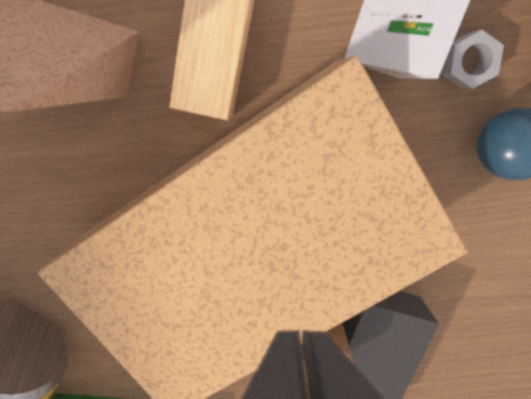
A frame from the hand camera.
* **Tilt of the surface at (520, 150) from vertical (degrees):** 65
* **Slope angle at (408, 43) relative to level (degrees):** 58
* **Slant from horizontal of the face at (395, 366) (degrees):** 0
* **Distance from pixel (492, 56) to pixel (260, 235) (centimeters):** 15.6
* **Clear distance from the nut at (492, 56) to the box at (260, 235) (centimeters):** 4.6
